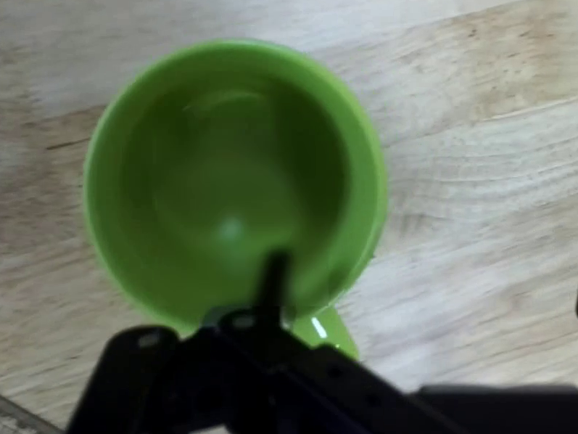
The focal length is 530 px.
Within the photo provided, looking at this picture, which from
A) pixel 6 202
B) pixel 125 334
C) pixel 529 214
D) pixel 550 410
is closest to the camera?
pixel 550 410

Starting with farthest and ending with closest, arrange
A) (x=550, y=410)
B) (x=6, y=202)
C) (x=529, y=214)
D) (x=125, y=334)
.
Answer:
(x=529, y=214), (x=6, y=202), (x=125, y=334), (x=550, y=410)

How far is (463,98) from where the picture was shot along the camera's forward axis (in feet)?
0.829

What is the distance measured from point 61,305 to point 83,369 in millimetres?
31

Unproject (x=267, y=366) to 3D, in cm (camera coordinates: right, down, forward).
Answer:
(-0.4, 2.8, 10.0)

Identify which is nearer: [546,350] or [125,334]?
[125,334]

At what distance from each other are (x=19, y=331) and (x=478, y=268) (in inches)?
8.54

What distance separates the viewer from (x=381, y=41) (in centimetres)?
24.5

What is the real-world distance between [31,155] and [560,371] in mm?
283

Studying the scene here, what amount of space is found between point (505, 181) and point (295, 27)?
0.128m

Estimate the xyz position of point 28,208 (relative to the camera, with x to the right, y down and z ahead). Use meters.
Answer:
(-0.111, -0.004, 0.242)

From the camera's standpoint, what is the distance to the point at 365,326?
26.4cm

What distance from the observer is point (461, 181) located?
0.258 metres

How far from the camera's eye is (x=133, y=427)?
8.8 cm

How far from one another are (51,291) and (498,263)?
0.214 metres

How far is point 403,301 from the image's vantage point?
0.867ft

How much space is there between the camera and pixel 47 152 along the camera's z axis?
0.785ft

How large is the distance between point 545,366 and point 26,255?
26.2cm

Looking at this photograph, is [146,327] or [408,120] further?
[408,120]

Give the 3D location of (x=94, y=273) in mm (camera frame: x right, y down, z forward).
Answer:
(-86, 25, 248)

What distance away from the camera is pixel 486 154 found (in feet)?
0.845

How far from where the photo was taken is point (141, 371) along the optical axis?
0.335 ft

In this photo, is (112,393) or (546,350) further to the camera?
(546,350)
